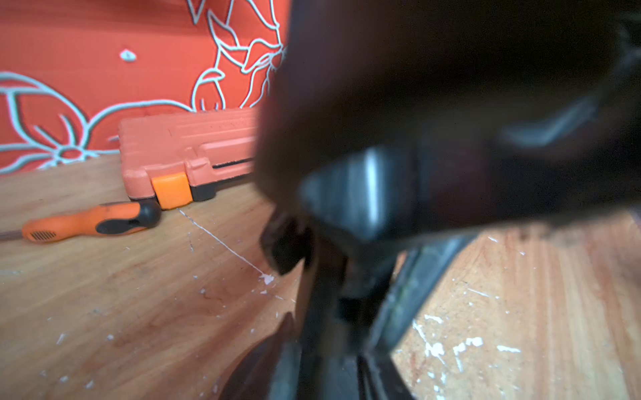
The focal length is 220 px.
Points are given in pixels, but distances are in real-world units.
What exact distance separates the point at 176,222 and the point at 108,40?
0.31 m

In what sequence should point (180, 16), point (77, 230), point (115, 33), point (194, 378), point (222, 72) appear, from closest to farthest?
point (194, 378) < point (77, 230) < point (115, 33) < point (180, 16) < point (222, 72)

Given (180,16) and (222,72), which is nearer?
(180,16)

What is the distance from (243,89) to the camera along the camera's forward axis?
549 millimetres

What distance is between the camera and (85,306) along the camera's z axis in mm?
185

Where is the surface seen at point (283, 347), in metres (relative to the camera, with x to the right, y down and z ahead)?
(-0.013, 0.047, 0.073)

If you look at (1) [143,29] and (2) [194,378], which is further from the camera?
(1) [143,29]

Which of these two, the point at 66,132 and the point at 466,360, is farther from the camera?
the point at 66,132

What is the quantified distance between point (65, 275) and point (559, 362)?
0.44m

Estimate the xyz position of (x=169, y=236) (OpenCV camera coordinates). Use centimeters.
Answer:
(-17.5, 4.5, 25.3)

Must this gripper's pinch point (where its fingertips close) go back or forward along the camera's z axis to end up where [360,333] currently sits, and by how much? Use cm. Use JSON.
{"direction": "back", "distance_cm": 2.9}

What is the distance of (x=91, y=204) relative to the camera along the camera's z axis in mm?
280

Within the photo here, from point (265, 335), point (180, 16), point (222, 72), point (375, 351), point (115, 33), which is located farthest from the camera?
point (222, 72)

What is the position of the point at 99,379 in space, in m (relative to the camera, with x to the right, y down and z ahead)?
(-0.151, 0.117, 0.151)

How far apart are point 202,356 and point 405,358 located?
0.16 meters

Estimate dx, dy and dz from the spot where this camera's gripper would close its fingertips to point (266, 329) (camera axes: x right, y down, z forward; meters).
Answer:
(-0.048, 0.055, 0.091)

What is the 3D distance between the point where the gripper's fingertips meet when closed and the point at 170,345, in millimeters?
150

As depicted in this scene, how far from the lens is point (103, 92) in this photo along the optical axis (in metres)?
0.37

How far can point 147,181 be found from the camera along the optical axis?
0.825ft

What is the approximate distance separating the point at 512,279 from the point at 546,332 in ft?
0.18

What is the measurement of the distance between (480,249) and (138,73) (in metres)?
0.60

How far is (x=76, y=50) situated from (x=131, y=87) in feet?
0.24

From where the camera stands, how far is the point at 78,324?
175 millimetres

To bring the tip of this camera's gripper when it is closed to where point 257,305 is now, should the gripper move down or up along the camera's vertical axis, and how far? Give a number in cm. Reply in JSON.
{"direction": "down", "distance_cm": 4.4}

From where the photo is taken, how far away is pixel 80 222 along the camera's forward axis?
228 mm

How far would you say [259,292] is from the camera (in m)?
0.21

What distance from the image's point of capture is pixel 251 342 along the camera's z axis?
17.8 cm
